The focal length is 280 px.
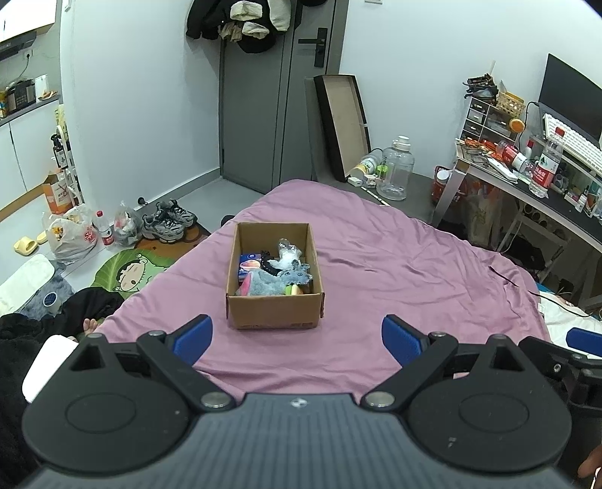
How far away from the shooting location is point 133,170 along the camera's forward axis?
4.158 feet

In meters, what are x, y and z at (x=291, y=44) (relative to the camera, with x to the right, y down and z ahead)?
(-0.034, -1.034, 1.129)

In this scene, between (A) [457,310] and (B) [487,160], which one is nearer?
(A) [457,310]

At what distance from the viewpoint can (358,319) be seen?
503mm

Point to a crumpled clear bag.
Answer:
(288, 253)

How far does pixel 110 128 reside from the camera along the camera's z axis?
3.406ft

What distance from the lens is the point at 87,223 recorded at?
3.781 ft

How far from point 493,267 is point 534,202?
0.757 feet

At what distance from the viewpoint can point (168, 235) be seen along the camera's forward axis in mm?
1272

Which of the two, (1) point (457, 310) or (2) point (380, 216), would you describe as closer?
(1) point (457, 310)

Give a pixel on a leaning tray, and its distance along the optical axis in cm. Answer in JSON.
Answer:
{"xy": [344, 124], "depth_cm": 104.6}

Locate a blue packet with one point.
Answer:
(250, 263)

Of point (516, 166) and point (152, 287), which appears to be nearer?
point (152, 287)

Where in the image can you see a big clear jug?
(395,169)

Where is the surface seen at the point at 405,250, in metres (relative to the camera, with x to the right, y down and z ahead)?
(0.269, -0.001, 0.675)

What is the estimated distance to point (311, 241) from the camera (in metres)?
0.539

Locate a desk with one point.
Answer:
(560, 208)

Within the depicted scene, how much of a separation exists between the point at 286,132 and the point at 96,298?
49.31 inches

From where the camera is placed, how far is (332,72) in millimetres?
1118

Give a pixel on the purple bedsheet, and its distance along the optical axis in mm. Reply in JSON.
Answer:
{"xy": [369, 271], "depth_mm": 609}

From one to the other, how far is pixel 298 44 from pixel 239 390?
1.437m

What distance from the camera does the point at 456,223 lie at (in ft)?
3.812

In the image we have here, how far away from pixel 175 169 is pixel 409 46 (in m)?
1.417
